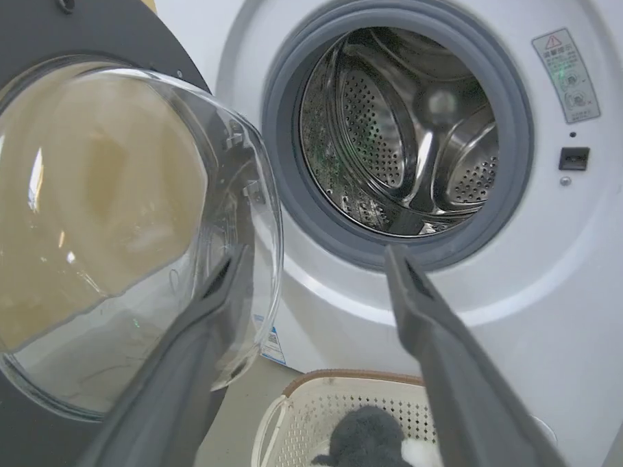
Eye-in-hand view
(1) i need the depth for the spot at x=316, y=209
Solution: 54.2 centimetres, roughly.
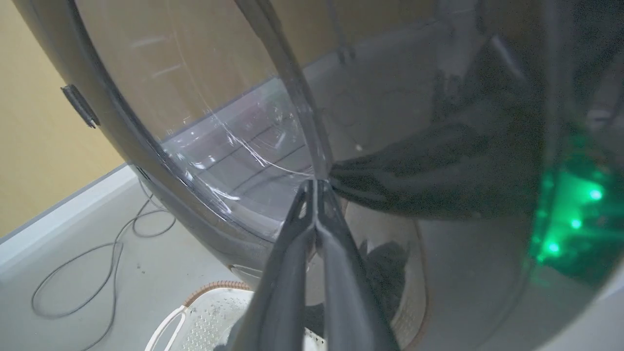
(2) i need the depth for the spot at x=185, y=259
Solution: 66.9 centimetres, roughly.
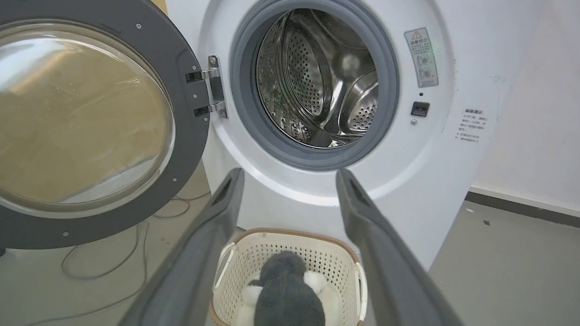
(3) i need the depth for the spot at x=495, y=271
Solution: 62.4 centimetres, roughly.
